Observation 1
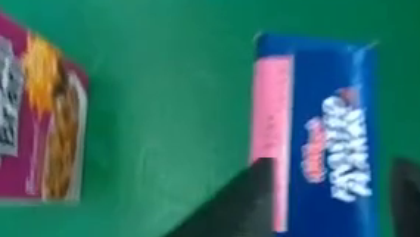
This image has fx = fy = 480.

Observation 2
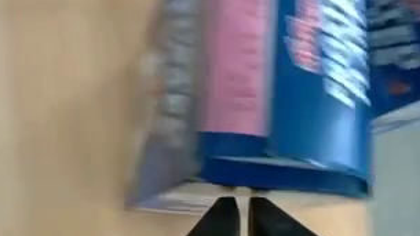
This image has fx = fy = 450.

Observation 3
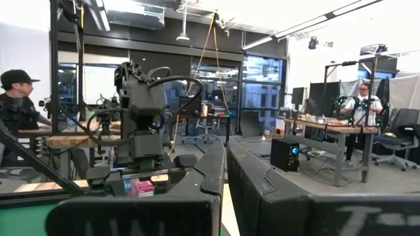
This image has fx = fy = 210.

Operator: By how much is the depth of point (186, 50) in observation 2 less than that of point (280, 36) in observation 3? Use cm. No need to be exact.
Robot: 480cm
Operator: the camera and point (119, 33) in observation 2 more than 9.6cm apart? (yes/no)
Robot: yes
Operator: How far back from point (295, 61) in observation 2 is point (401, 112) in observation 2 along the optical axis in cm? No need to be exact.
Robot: roughly 5cm
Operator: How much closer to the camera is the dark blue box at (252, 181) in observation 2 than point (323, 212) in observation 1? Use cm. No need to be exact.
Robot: 4cm
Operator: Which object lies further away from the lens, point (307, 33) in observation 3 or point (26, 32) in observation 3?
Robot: point (307, 33) in observation 3
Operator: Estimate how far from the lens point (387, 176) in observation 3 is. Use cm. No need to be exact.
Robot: roughly 299cm
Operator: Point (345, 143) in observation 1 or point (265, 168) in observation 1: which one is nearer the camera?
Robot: point (265, 168) in observation 1
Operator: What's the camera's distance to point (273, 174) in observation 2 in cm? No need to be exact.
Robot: roughly 11cm
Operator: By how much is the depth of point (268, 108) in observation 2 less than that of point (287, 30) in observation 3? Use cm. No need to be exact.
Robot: 453cm
